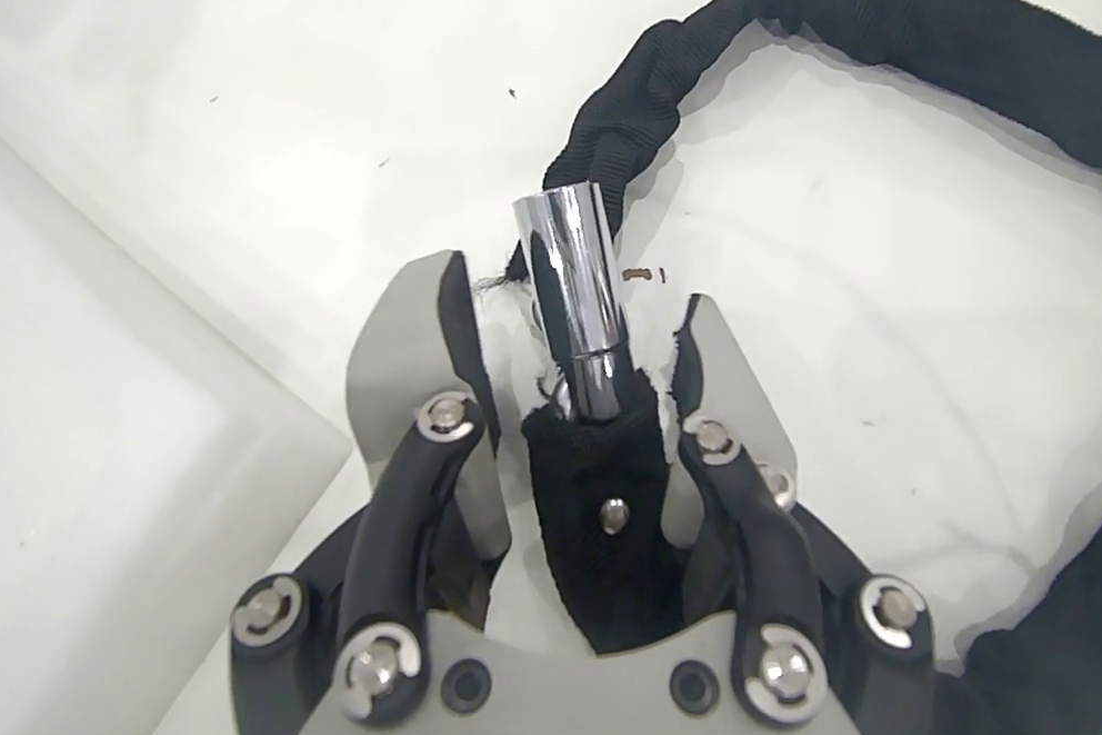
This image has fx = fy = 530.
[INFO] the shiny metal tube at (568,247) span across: 17 millimeters
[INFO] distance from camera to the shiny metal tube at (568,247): 110 millimeters
